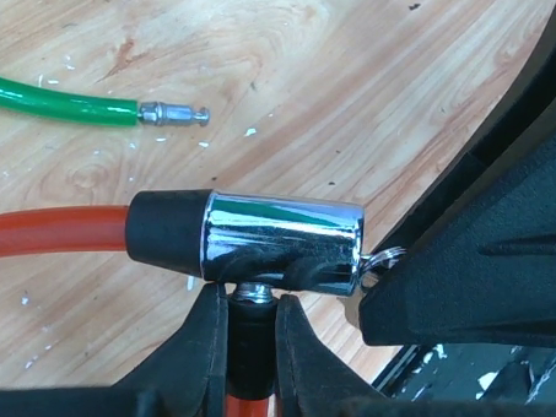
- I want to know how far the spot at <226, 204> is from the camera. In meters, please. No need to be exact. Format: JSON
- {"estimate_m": 0.13}
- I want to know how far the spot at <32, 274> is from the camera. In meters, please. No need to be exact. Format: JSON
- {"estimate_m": 0.22}
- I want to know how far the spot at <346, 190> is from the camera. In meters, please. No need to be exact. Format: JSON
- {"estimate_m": 0.29}
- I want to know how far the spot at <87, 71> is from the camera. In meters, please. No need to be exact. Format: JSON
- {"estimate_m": 0.25}
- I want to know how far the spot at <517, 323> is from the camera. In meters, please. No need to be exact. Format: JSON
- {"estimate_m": 0.12}
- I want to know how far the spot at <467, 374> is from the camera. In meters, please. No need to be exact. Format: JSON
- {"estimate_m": 0.29}
